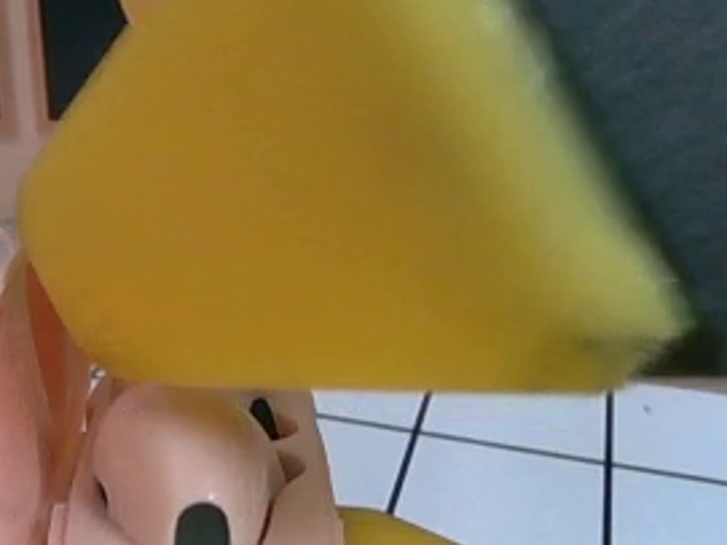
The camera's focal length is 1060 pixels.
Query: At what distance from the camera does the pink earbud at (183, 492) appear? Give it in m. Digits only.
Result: 0.068
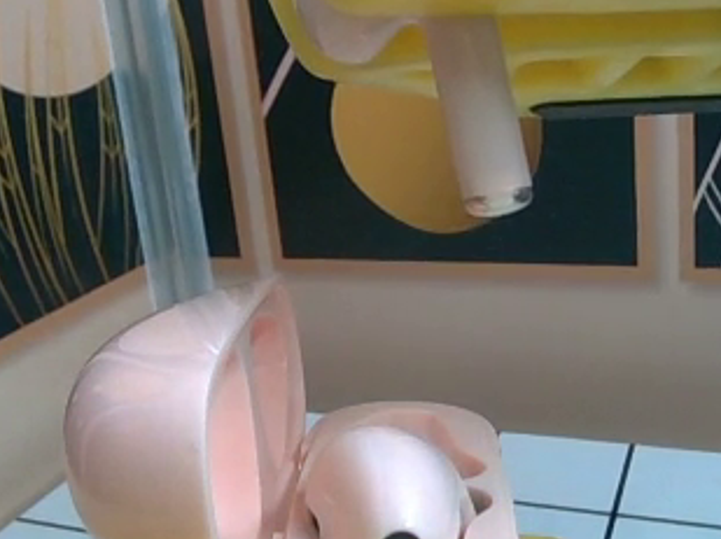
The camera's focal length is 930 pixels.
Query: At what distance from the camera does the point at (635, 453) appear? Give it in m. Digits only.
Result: 0.651
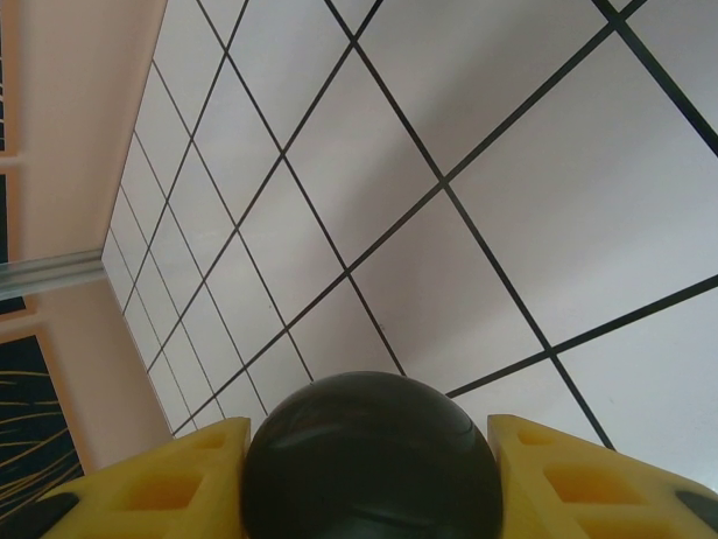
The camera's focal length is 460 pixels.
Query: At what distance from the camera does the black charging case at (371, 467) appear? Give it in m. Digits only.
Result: 0.076
